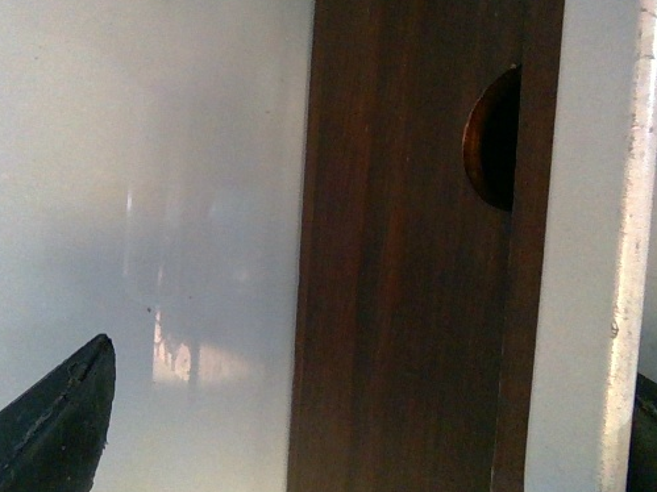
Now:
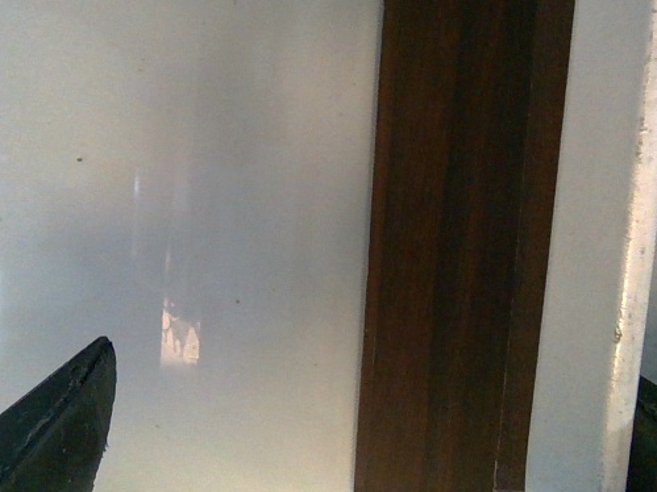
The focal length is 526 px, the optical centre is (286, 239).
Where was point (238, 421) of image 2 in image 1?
hidden
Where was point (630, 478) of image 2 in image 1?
on the gripper
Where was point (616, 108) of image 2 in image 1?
moved
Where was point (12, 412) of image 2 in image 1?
on the gripper
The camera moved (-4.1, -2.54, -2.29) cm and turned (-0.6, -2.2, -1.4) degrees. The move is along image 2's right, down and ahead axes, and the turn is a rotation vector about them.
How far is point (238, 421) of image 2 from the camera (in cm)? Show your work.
In image 1: hidden, so can't triangulate
Depth by eye ~ 22.2 cm
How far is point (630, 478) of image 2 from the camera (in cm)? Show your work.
In image 1: it moves with the camera, so can't triangulate
Depth by eye ~ 8.2 cm
